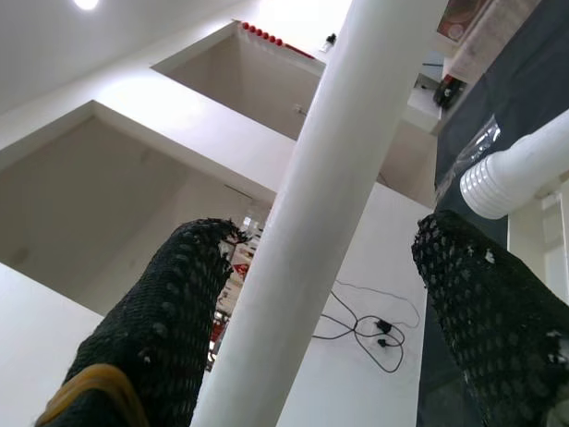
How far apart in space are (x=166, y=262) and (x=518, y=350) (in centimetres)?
6.5

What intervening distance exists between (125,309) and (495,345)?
0.066 metres

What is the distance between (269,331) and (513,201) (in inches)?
11.60

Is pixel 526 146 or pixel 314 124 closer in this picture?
pixel 314 124

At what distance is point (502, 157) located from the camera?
294mm

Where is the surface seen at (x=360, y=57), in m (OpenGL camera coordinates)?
(0.019, 0.039, -0.093)

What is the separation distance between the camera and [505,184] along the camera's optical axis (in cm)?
30.0

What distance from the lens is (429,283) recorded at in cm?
9.3

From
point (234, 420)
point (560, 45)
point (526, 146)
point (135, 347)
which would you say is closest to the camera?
point (135, 347)

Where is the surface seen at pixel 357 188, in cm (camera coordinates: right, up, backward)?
(1.8, 0.6, -9.4)

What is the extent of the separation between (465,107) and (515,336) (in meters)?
0.814

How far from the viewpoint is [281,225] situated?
9.5 centimetres

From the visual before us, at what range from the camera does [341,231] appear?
3.74 inches

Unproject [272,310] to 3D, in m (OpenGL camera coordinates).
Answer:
(-0.003, -0.024, -0.092)

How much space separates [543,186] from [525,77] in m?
0.300

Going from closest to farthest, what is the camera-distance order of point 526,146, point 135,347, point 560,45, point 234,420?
point 135,347 < point 234,420 < point 526,146 < point 560,45

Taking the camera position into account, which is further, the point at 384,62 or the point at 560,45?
the point at 560,45

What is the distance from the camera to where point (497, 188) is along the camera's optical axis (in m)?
0.305

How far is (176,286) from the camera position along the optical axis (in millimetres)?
70

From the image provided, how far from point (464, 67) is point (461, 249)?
41.59 inches

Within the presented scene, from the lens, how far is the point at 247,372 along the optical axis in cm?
8.9

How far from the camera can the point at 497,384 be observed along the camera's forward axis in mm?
66

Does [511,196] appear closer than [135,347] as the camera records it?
No
